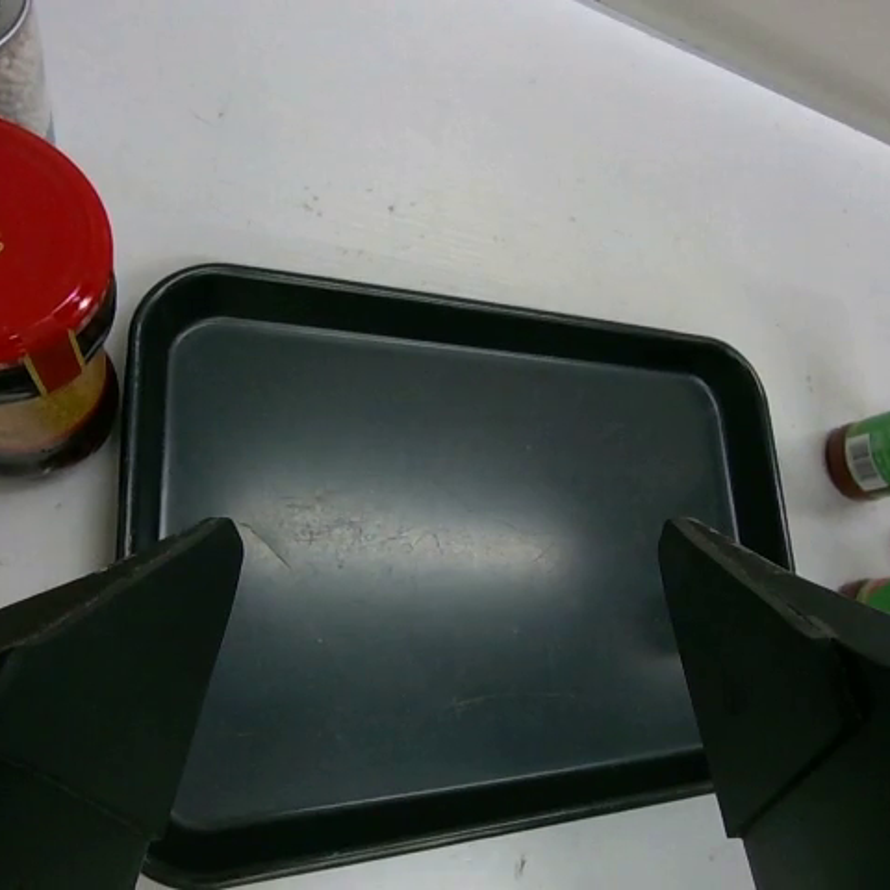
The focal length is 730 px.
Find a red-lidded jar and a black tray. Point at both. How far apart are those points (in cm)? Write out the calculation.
Red-lidded jar: pixel (4, 292), depth ~ 16.5 cm
Black tray: pixel (453, 473), depth ~ 35.3 cm
Difference in the image plane ~ 11.0 cm
Depth difference = 35.3 - 16.5 = 18.8 cm
Total distance = sqrt(difference in the image plane**2 + depth difference**2) = sqrt(11.0**2 + 18.8**2) = 21.8 cm
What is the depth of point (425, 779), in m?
0.310
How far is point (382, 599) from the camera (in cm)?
32.2
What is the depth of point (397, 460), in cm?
34.2
